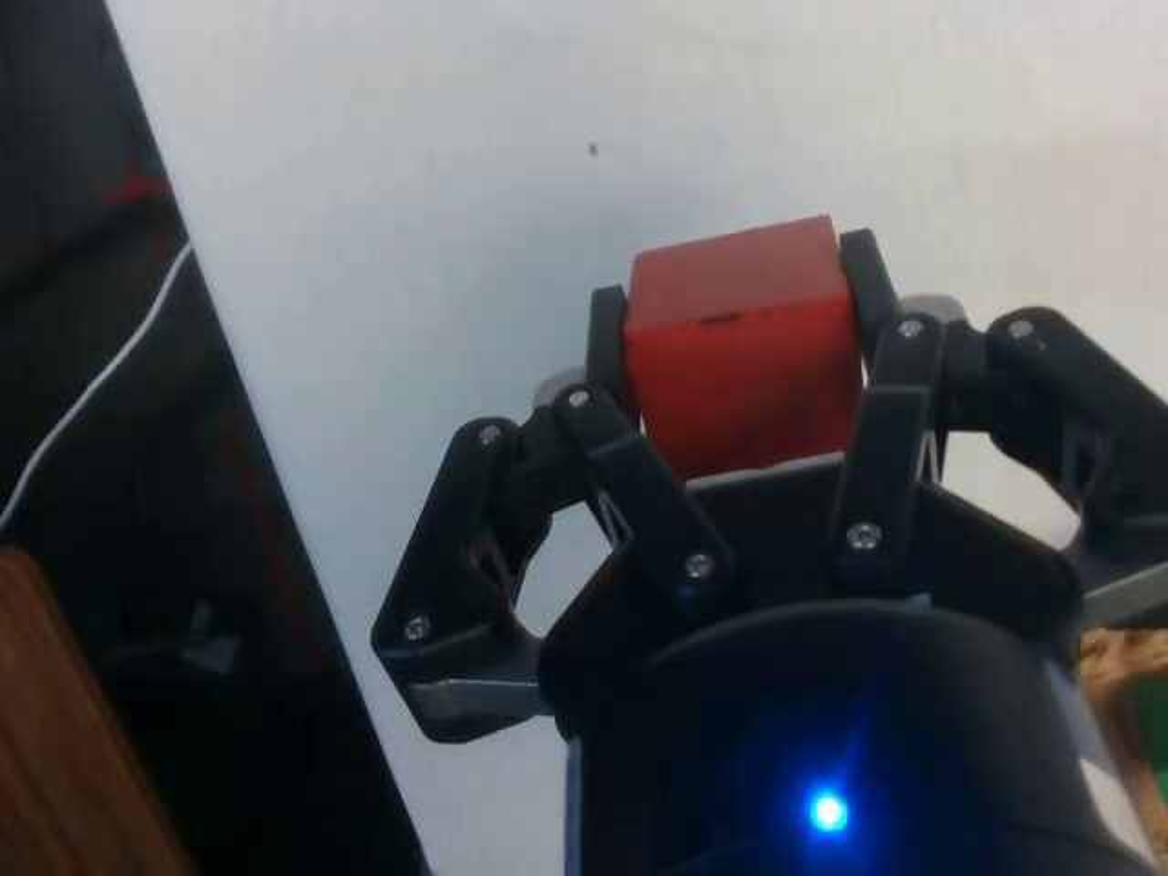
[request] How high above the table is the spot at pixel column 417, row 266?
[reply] 0.0cm
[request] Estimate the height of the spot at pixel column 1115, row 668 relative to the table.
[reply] 1.5cm
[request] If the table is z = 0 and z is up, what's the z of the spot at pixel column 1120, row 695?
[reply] 1.8cm
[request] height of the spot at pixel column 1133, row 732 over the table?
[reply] 2.9cm
